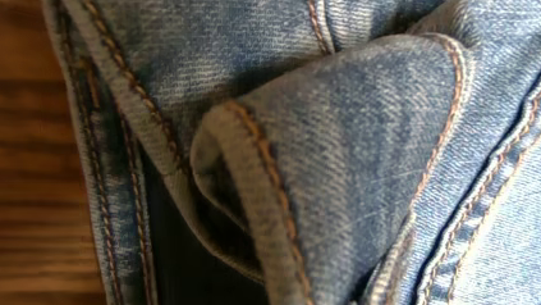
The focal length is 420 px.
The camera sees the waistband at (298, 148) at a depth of 7 cm.
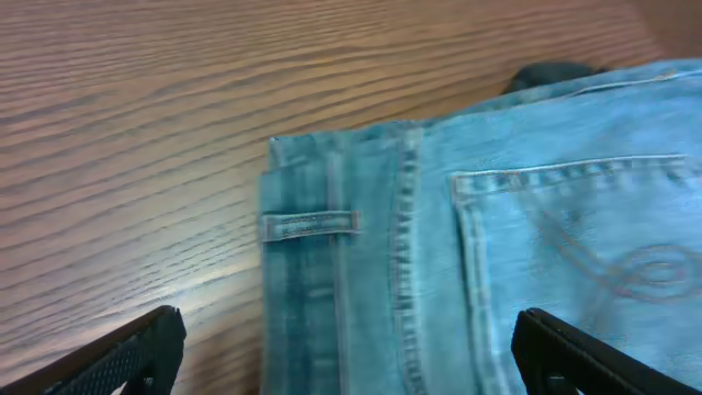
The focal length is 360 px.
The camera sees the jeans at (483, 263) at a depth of 18 cm.
